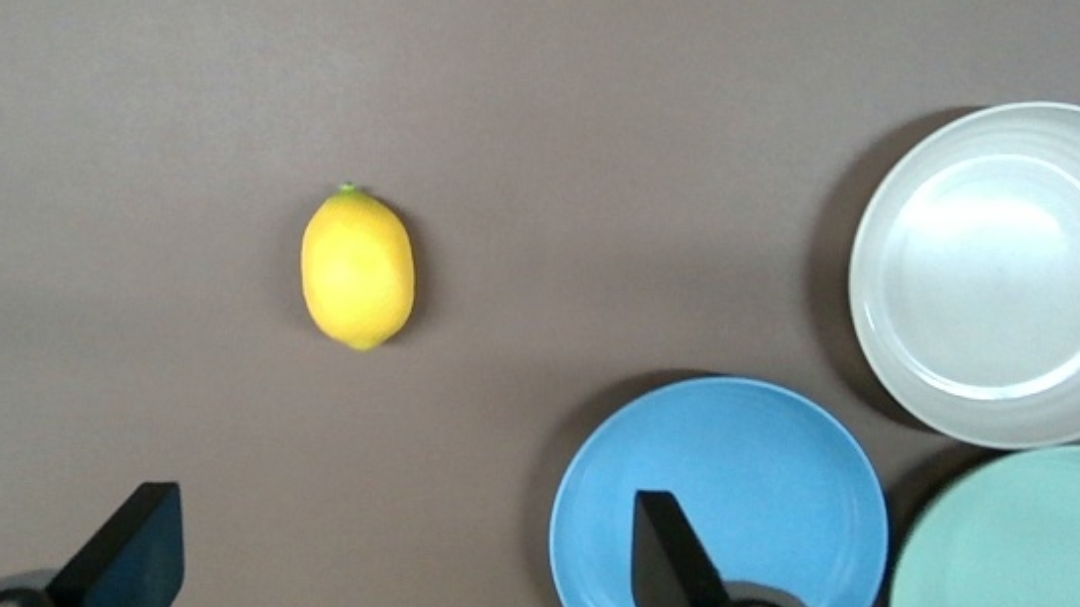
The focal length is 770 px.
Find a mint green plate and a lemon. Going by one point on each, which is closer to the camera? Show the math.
Mint green plate: at (990, 570), depth ≈ 46.1 cm
Lemon: at (357, 248), depth ≈ 39.9 cm
Comparison: 39.9 < 46.1
Answer: lemon
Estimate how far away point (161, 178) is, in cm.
46.3
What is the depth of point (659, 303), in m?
0.460
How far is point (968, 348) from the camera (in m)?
0.448
